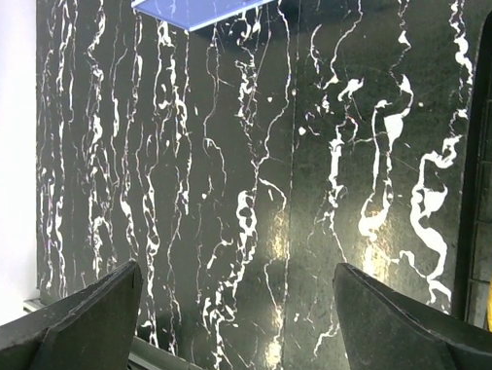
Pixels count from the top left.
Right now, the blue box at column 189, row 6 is 12.5 inches from the gripper tips.
